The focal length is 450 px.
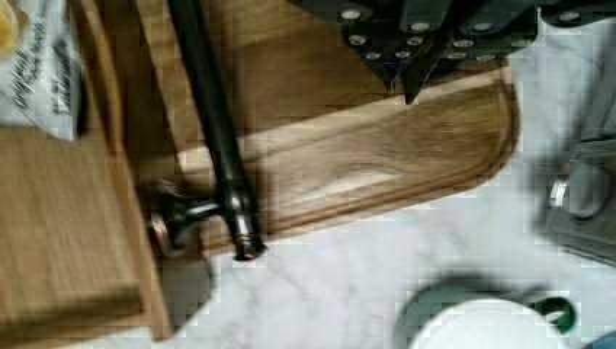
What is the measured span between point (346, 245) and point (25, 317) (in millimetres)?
267

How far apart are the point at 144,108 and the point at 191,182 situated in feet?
0.240

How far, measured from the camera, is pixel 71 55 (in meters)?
0.330

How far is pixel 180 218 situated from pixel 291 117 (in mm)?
126

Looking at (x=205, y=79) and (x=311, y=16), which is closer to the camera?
(x=205, y=79)

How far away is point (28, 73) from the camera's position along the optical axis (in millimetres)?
314

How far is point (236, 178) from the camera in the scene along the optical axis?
0.299m

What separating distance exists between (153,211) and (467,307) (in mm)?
210

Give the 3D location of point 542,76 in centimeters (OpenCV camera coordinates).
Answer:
(18.7, -7.7, 37.0)

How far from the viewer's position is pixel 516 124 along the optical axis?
358 millimetres

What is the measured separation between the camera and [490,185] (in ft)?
1.227

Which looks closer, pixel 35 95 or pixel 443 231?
pixel 35 95

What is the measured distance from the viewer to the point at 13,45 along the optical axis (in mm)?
316

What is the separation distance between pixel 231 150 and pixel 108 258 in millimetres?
149

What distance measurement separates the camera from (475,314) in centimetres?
29.1

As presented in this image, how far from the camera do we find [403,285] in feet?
1.247

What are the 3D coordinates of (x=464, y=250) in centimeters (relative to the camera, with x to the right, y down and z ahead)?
(12.5, 6.8, 37.7)

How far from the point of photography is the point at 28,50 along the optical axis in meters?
0.316

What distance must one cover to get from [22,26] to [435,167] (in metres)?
0.324

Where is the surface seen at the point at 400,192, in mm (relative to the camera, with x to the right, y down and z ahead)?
(70, 18, 365)
